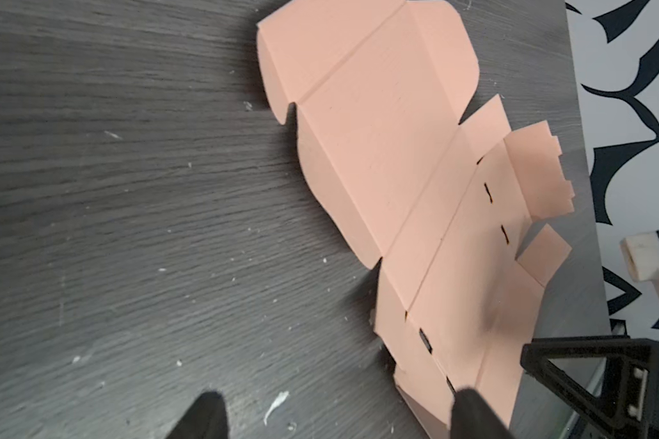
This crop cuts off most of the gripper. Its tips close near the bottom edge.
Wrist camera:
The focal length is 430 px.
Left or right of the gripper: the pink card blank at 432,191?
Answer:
I'd say right.
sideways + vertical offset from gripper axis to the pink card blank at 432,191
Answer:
Move the gripper 72 mm to the right and 61 mm down.
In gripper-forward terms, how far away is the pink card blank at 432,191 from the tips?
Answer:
About 205 mm.
